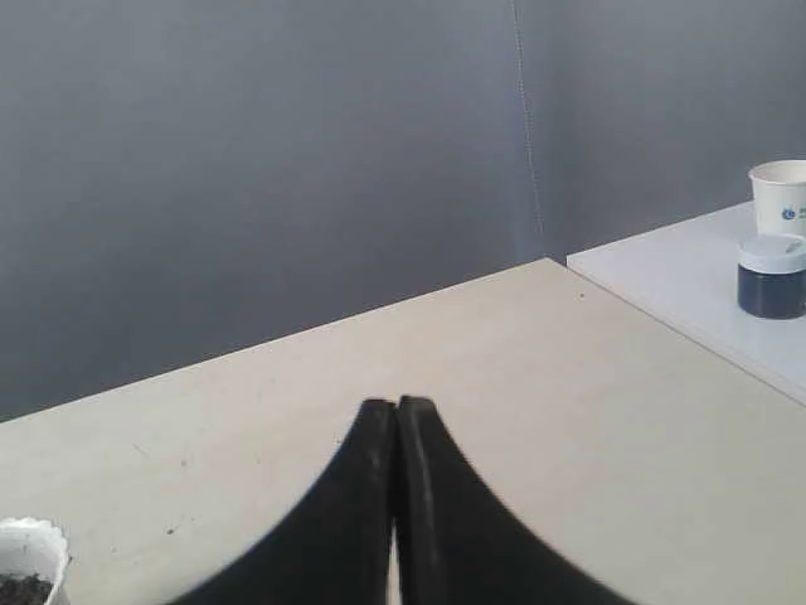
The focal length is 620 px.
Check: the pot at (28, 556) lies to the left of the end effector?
yes
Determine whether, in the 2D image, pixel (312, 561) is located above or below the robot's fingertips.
below
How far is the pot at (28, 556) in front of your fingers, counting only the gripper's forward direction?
177 mm
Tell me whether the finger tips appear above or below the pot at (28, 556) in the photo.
above
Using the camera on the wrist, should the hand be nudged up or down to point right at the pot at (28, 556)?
down
